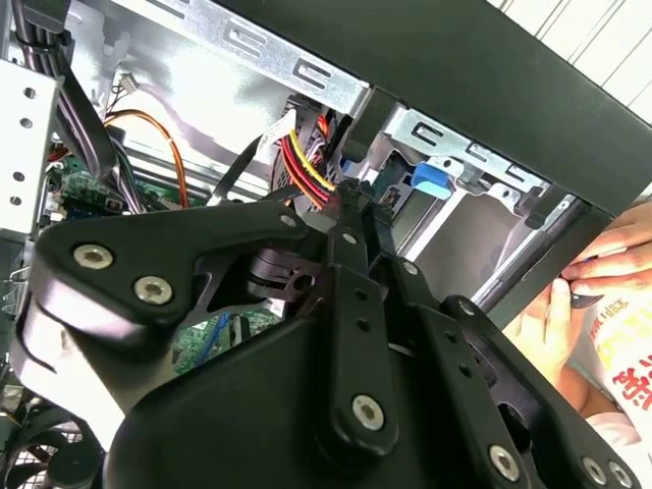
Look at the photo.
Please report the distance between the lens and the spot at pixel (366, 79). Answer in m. Approximately 0.127 meters.
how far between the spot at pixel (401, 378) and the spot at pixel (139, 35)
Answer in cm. Approximately 26.9 centimeters.
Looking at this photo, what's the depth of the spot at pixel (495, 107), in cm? Approximately 13.9 centimeters.
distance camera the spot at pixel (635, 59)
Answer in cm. Approximately 32.2 centimeters.
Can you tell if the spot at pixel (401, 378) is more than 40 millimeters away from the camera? Yes.
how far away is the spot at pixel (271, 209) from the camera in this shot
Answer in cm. Approximately 11.3 centimeters.
